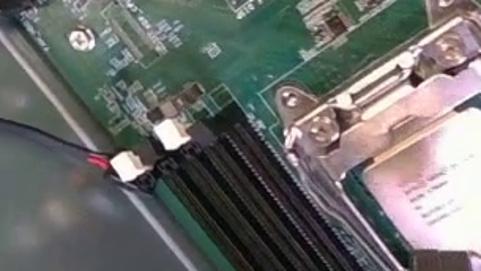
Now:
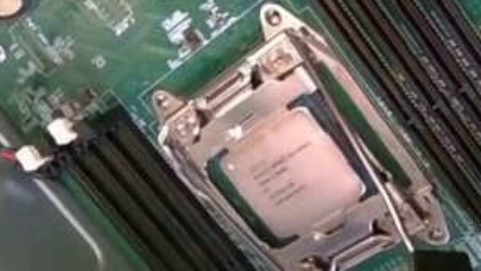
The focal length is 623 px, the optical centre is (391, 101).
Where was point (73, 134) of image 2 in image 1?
[185, 138]
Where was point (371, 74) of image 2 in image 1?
out of view
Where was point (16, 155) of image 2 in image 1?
[111, 162]
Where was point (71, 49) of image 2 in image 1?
[179, 36]
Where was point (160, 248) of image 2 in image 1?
out of view
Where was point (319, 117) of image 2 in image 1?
out of view
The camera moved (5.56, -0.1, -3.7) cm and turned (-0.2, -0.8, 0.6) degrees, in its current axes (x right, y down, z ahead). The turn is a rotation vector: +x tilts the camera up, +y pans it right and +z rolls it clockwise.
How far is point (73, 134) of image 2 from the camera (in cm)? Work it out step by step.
Match in image 1: (185, 138)
Lens distortion: small
With the camera's turn undone = (185, 138) rotated by (0.2, 0.8, -0.6) degrees = (195, 138)
Disparity in x = 195 - 73 = 122 px
Pixels from centre = 195 - 391 = -196 px
Depth = (focal length * move right - pixels from centre * move ahead) / disparity = (623 * 5.56 - (-196) * (-3.7)) / 122 = (3463.88 - 725.2) / 122 = 2738.68 / 122 = 22.4 cm
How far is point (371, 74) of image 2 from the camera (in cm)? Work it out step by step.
Match in image 1: out of view, so can't triangulate
Depth ≈ 20.2 cm
